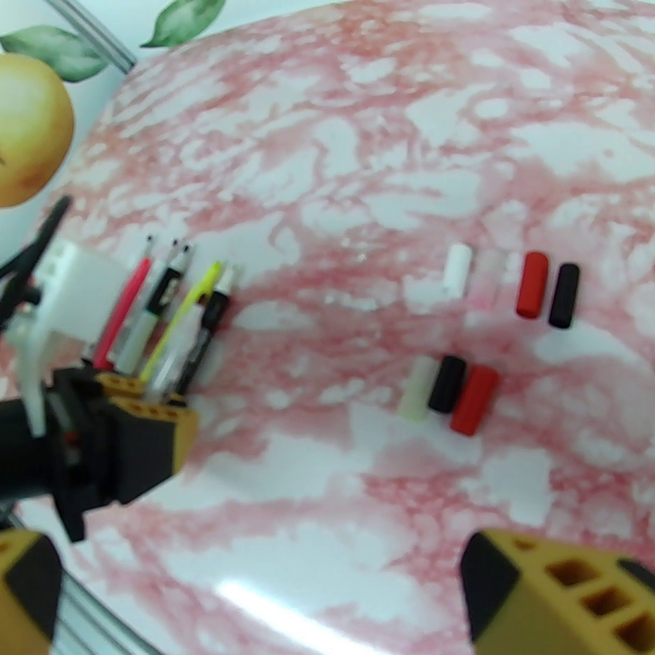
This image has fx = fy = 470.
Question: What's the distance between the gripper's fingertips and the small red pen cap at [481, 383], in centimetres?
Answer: The small red pen cap at [481, 383] lies roughly 18.3cm from the fingertips.

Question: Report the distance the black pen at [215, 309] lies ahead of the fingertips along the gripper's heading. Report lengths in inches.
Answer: The along-axis distance from the fingertips to the black pen at [215, 309] works out to 10.5in.

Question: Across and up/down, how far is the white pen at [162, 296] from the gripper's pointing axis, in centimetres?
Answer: To line the gripper up with the white pen at [162, 296] in its own frame, it should move 8.5cm to the left and 6.3cm down.

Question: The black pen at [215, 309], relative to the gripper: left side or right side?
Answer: Relative to the end effector, the black pen at [215, 309] falls on the left.

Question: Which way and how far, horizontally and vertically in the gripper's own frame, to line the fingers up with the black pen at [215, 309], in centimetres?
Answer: To line the gripper up with the black pen at [215, 309] in its own frame, it should move 3.7cm to the left and 5.7cm down.

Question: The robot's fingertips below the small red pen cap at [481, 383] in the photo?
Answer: Yes.

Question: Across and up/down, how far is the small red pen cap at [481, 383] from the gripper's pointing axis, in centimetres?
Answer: In the tool frame, pointing the fingers straight at the small red pen cap at [481, 383] calls for a shift of 11.5cm to the right and 4.2cm down.

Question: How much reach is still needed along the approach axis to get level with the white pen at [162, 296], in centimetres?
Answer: To be level with the white pen at [162, 296], the gripper must still advance 30.8cm.

